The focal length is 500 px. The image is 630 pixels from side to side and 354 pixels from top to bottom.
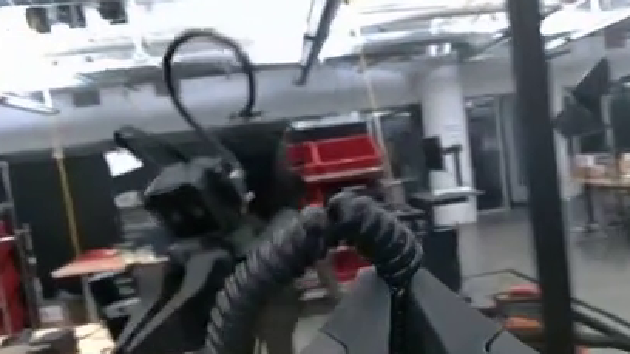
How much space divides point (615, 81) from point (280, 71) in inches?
136.89

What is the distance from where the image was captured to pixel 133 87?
536.2 cm

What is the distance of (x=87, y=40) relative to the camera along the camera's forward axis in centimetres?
471.3

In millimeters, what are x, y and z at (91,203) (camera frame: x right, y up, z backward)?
(-2166, -266, -5027)

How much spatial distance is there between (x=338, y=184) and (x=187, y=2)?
210.9 centimetres

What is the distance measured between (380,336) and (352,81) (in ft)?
17.527

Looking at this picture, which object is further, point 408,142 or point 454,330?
point 408,142

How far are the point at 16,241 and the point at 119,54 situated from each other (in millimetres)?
1984

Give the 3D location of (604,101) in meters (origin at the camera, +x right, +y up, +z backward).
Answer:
(3.053, 0.799, -5.087)

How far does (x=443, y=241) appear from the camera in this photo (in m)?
4.352

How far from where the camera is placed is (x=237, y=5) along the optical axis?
178.06 inches

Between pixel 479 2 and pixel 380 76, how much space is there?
3.979 feet

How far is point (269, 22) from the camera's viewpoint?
4796 mm

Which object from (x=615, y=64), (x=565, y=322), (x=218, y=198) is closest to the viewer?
(x=218, y=198)

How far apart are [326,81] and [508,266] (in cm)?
262.1

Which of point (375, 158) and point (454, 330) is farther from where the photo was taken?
point (375, 158)

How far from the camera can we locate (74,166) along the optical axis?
5058mm

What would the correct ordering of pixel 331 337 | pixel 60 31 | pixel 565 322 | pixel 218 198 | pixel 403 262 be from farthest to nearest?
pixel 60 31 > pixel 565 322 > pixel 218 198 > pixel 403 262 > pixel 331 337

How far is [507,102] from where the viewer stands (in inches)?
208.04

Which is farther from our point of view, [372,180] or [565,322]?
[372,180]

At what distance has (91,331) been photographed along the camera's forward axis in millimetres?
2201

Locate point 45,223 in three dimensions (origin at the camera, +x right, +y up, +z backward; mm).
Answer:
(-2554, -450, -4912)

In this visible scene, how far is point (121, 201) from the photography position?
199.82 inches
